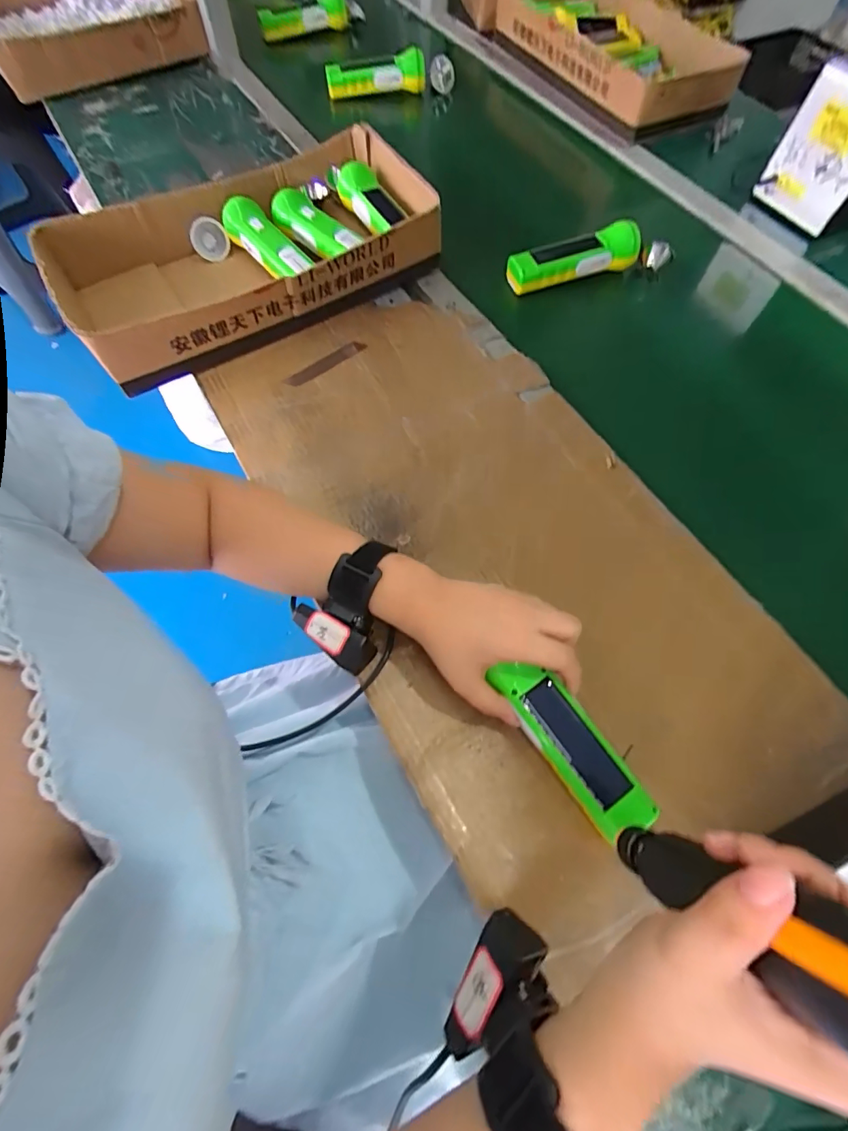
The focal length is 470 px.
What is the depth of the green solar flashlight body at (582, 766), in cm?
34.5
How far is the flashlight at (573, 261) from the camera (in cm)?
60.8
